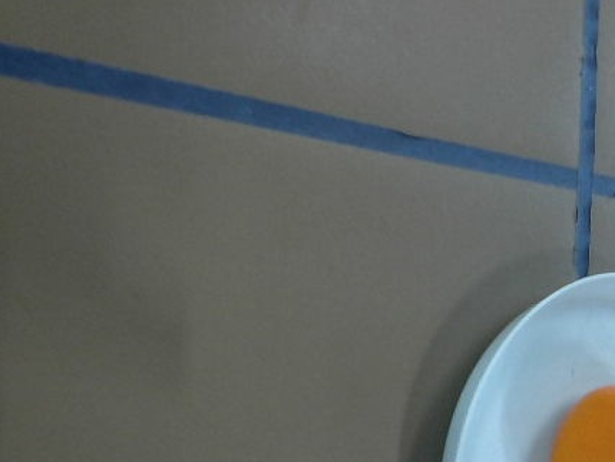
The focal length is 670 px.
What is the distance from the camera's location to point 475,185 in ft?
0.93

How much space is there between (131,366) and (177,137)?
0.08 m

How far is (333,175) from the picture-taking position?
0.844ft

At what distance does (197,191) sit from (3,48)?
72 mm

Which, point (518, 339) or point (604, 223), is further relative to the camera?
point (604, 223)

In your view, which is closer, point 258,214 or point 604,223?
point 258,214

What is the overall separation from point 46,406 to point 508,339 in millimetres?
172

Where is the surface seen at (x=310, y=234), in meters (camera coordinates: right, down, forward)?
(0.001, 0.001, 0.252)

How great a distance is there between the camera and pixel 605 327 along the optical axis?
0.30 metres

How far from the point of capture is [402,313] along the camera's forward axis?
0.27 metres

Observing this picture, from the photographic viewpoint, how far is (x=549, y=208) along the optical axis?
0.30 meters

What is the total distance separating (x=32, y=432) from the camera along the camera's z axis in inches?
8.20

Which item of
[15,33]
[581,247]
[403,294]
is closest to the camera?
[15,33]

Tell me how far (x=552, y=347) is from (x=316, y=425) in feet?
0.39

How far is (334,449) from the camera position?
24.9cm

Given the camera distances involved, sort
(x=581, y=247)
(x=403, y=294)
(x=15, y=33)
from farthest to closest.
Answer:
1. (x=581, y=247)
2. (x=403, y=294)
3. (x=15, y=33)

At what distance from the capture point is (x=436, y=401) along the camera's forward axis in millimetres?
269

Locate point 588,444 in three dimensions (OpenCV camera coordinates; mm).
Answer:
(119, 90, 272)

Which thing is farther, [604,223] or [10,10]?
[604,223]

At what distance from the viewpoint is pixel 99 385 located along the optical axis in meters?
0.22

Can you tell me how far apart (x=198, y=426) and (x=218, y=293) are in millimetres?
47

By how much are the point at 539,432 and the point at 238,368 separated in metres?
0.14

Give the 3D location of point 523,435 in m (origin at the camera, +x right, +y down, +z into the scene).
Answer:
(0.095, 0.090, 0.284)
